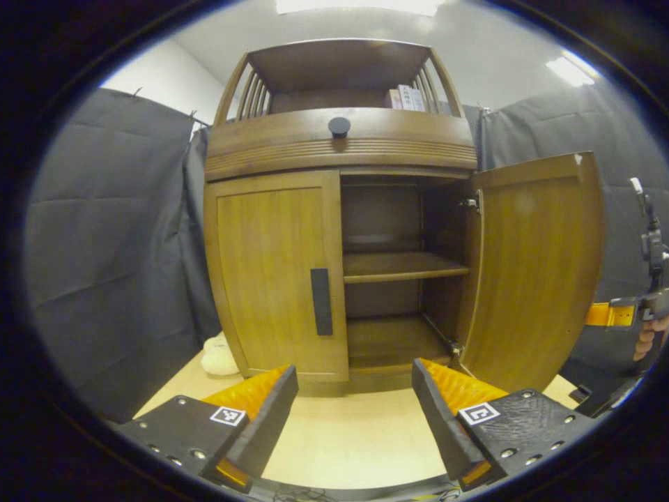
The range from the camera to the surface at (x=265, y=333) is 42.3 centimeters.
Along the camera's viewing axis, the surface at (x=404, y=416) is 34.9 centimeters out.
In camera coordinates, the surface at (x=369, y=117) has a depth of 36.6 centimeters.
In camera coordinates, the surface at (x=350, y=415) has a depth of 37.7 centimeters.
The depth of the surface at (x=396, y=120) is 36.3 centimeters.
